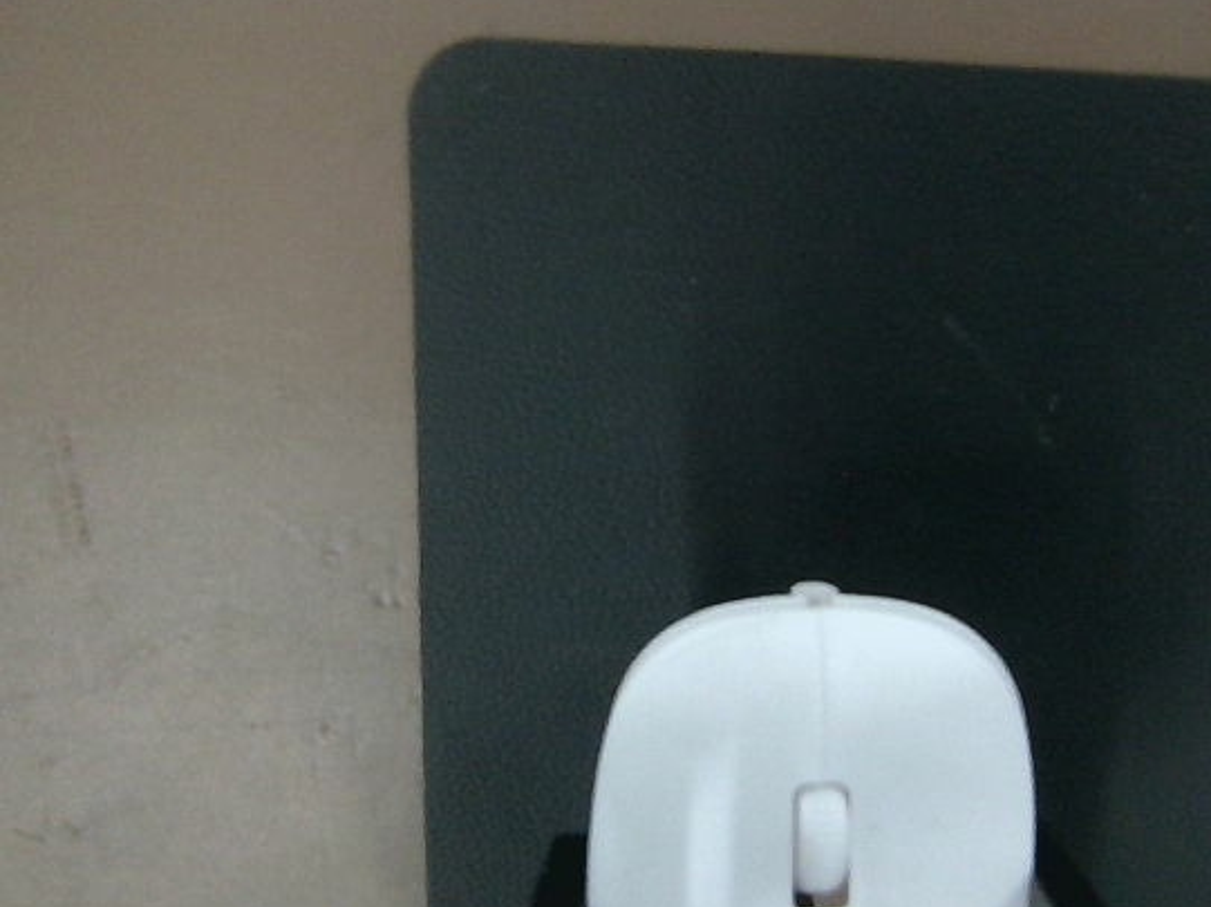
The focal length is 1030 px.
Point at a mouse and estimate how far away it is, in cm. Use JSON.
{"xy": [813, 831], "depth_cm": 13.3}
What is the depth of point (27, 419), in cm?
16.2
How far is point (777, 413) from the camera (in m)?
0.165
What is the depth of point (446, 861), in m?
0.183
